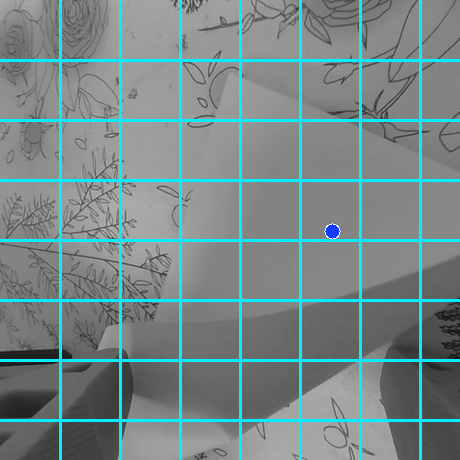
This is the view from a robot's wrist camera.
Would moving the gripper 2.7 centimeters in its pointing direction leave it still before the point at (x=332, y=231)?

No.

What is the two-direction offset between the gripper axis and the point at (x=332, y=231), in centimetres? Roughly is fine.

2 centimeters to the right; 3 centimeters up.

